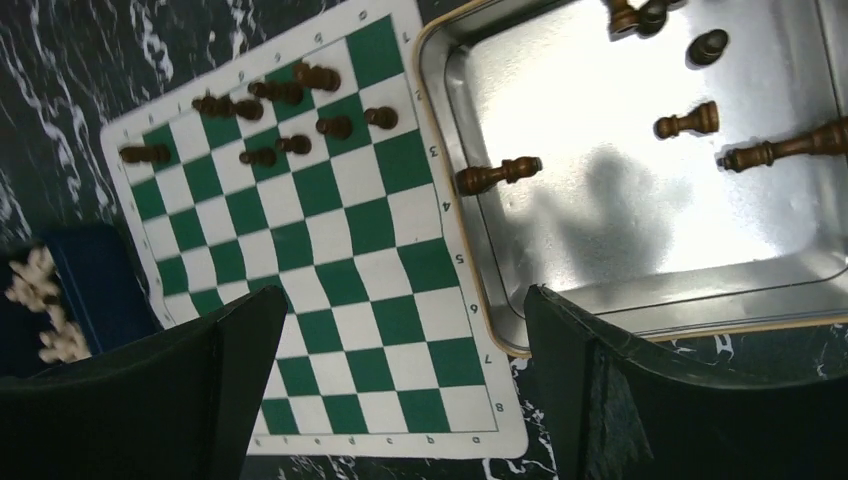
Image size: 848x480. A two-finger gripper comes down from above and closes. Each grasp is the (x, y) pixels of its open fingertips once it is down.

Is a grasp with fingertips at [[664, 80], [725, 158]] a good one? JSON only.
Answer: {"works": false, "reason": "blocked"}

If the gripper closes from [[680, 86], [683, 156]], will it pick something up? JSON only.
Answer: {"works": true}

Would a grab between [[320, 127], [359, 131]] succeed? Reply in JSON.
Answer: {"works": true}

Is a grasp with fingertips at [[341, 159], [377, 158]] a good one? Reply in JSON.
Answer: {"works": false, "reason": "misses"}

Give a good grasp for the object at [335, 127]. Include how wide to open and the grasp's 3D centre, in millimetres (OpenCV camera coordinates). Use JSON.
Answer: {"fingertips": [[337, 105], [342, 149]], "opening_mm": 30, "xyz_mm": [-58, -81, 299]}

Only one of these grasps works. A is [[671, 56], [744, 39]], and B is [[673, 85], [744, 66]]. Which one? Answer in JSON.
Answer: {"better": "A", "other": "slips"}

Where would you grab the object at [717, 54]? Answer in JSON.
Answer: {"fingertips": [[666, 55], [748, 44]]}

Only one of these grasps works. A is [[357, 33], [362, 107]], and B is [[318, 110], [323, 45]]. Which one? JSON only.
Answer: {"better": "B", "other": "misses"}

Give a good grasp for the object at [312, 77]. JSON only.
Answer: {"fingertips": [[320, 105], [328, 51]]}

